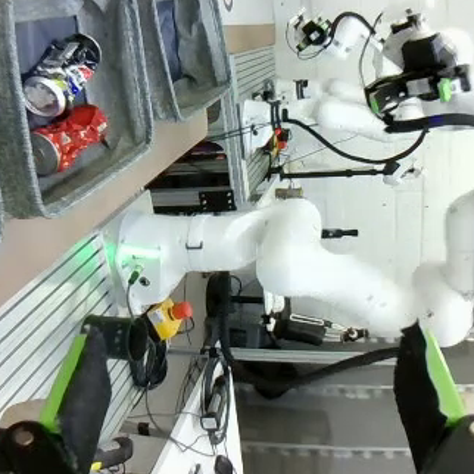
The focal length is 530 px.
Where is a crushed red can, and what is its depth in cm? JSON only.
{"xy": [58, 143], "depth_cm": 53.5}
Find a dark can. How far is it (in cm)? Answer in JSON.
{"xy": [71, 59], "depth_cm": 57.4}
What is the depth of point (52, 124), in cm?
57.1
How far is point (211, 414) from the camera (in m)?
1.243
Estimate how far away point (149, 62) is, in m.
0.757
